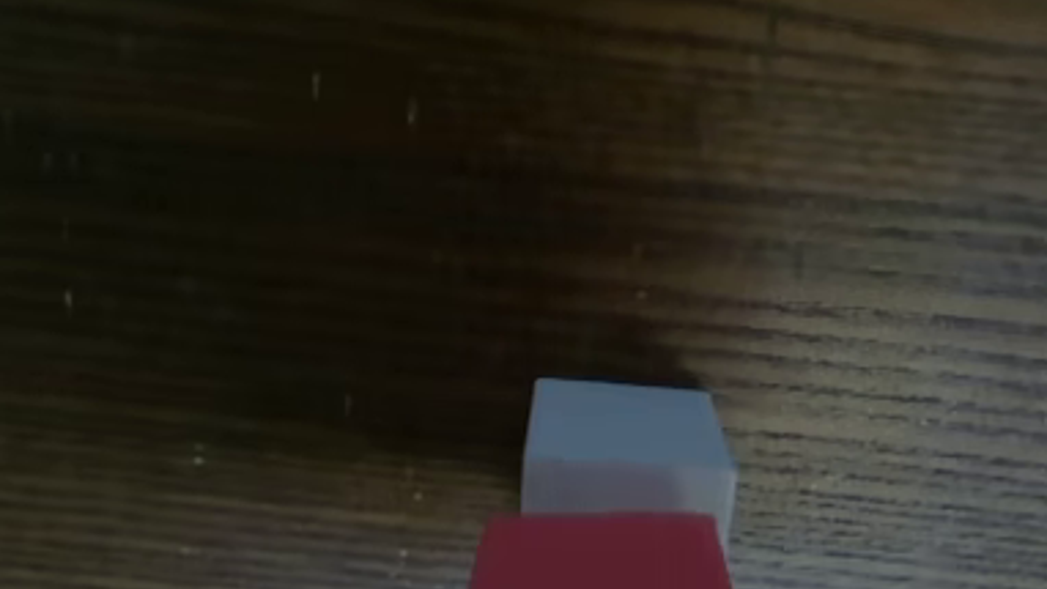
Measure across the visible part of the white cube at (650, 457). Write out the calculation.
Actual span ≈ 2.6 cm
Edges: (526, 438), (735, 471)
Apparent span = √((735 − 526)² + (471 − 438)²) = 212 px
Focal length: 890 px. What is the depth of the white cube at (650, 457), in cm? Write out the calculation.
Distance = focal length × actual span ÷ apparent span = 890 × 2.6 ÷ 212 = 10.9 cm
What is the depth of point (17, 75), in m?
0.117
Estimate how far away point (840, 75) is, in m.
0.118
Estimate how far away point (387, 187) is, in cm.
12.2
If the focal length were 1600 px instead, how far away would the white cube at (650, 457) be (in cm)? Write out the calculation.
Distance = focal length × actual span ÷ apparent span = 1600 × 2.6 ÷ 212 = 19.6 cm
